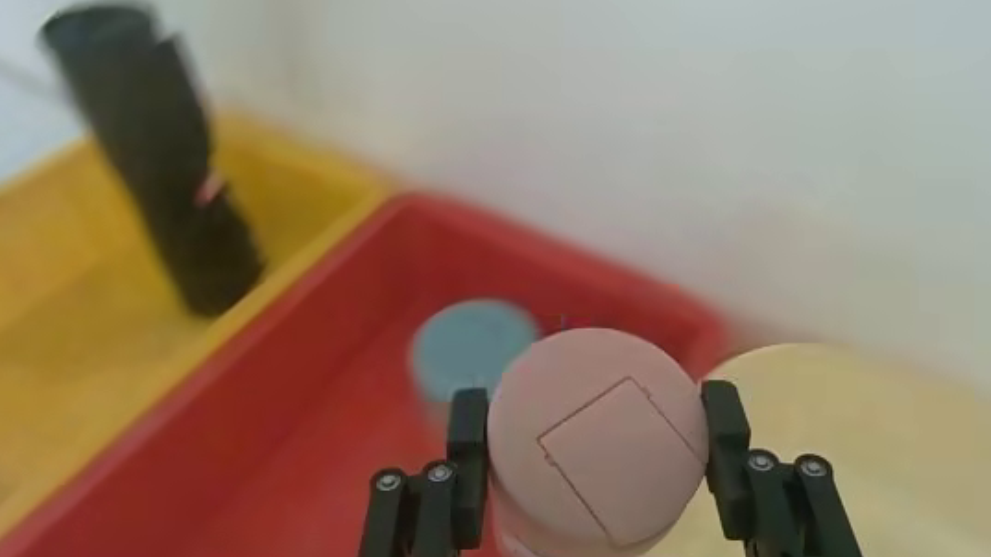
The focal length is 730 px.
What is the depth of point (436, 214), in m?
0.35
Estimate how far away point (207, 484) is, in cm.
29.7
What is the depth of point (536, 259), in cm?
33.7
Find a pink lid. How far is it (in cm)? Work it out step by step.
Location: (595, 425)
Endpoints: (489, 439), (705, 439)
Apparent size = 705 − 489 = 216 px
Actual size ≈ 4.7 cm
Depth = focal length × actual size / apparent size = 730 × 4.7 / 216 = 15.9 cm
